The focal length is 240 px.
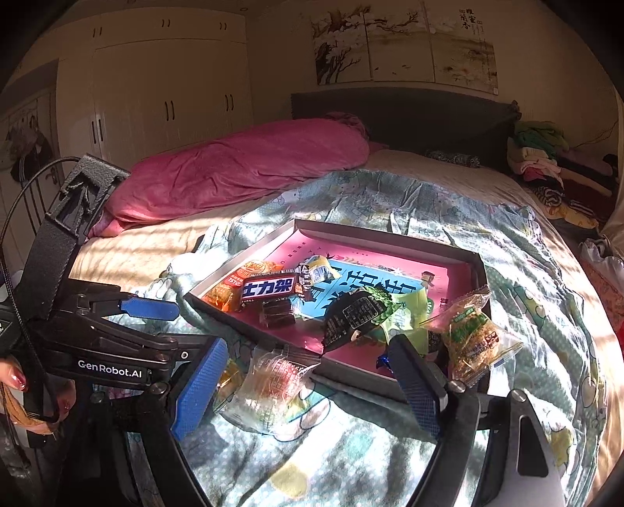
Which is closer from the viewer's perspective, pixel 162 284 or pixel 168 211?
pixel 162 284

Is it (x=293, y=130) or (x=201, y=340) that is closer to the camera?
(x=201, y=340)

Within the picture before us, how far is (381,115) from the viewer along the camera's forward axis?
170.5 centimetres

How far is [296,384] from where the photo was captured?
0.156 meters

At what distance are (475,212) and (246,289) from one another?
0.554 metres

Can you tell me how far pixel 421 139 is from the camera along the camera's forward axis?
1.581 metres

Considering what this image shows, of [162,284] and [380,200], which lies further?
[380,200]

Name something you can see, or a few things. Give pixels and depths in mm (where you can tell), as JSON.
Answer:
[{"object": "pink floor", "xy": [460, 275], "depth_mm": 268}, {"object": "clear packet", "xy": [269, 383]}, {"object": "pink quilt", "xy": [242, 171], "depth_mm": 660}, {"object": "dark green pack", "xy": [357, 316], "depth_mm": 167}]

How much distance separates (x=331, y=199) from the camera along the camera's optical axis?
22.30 inches

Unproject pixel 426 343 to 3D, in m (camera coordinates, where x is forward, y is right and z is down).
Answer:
(0.169, 0.093, 0.056)

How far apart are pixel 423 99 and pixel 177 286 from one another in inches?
85.80

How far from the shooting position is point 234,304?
243 millimetres

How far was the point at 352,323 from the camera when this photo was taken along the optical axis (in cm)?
16.4

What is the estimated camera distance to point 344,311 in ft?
0.581

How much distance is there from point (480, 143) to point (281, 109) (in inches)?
82.75

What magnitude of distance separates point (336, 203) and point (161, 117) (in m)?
2.268

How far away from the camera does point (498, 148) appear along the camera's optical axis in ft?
3.979

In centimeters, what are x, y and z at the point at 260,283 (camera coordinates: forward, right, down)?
(23.6, -4.9, 1.1)
